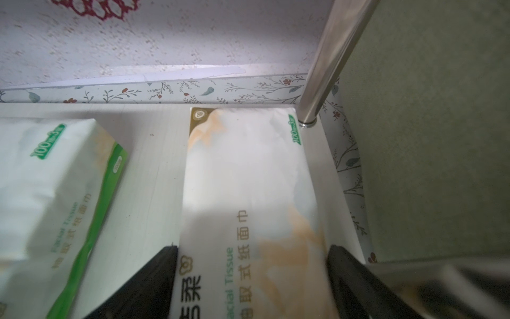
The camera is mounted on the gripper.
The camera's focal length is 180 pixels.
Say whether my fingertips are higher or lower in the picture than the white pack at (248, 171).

lower

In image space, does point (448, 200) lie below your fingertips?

no

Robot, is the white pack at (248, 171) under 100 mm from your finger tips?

yes

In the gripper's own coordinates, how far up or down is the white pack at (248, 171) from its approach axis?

29 mm up

